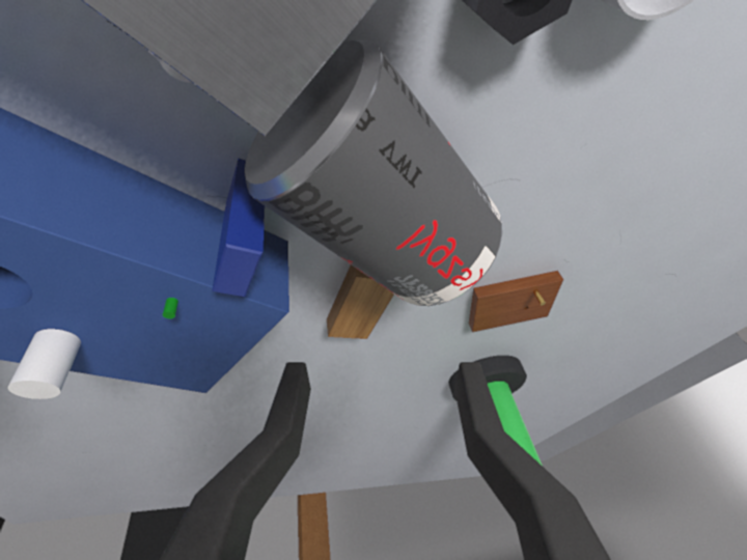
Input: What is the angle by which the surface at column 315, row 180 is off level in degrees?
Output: about 3°
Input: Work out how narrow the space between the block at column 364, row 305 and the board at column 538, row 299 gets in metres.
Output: about 0.077 meters
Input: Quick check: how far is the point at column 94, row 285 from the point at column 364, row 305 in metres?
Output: about 0.162 meters
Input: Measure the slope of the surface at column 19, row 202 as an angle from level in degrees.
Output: about 90°
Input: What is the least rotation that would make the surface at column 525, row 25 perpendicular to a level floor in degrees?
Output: about 90°
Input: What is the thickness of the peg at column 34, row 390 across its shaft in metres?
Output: about 0.019 meters
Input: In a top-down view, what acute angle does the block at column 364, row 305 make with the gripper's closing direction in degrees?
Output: about 68°
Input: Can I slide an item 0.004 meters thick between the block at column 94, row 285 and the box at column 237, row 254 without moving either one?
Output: yes
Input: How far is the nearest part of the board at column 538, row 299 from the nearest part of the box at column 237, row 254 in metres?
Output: about 0.188 meters
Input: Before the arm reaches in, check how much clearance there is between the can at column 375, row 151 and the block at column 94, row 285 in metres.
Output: about 0.041 meters
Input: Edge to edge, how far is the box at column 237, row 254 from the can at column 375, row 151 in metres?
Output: about 0.008 meters
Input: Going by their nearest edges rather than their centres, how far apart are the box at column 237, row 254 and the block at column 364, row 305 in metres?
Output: about 0.076 meters
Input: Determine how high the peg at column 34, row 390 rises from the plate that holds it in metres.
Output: about 0.027 meters
